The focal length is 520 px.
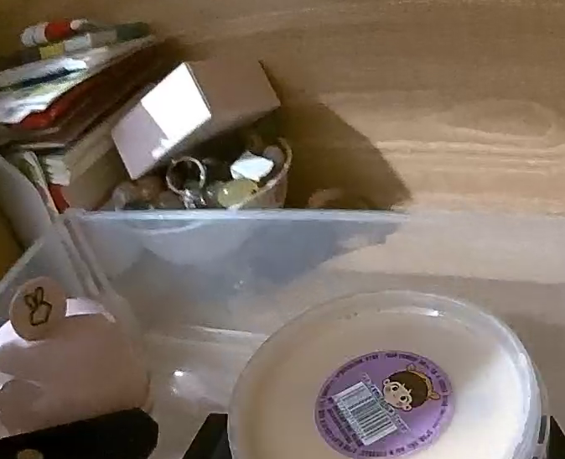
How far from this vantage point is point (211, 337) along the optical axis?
0.264 metres

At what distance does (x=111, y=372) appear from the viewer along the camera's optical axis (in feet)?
0.485

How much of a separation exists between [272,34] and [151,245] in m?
0.142

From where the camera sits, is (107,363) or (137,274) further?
(137,274)

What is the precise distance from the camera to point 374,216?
189 mm

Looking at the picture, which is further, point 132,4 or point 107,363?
point 132,4

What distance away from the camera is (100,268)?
0.268 meters

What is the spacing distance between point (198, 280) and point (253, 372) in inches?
5.43

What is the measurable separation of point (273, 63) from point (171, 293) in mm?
147

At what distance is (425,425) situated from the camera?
0.092 metres

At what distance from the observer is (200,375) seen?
0.245 m

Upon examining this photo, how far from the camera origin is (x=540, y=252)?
0.166 m

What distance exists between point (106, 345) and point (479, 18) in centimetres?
22.9

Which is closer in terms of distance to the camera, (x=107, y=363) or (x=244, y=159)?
(x=107, y=363)

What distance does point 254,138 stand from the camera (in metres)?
0.295

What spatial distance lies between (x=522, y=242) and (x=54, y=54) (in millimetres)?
288

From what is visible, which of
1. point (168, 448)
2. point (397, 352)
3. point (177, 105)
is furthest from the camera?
point (177, 105)

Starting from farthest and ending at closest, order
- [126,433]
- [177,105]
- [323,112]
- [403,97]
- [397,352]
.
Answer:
[323,112]
[403,97]
[177,105]
[126,433]
[397,352]

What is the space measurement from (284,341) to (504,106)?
207 mm

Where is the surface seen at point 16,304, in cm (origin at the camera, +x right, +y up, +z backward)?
(-7.9, -1.9, -13.8)

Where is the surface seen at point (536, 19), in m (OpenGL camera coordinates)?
(0.123, 0.111, -0.225)

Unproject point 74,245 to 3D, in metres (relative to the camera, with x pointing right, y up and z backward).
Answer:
(-0.109, -0.006, -0.256)

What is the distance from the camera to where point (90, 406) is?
0.143 meters
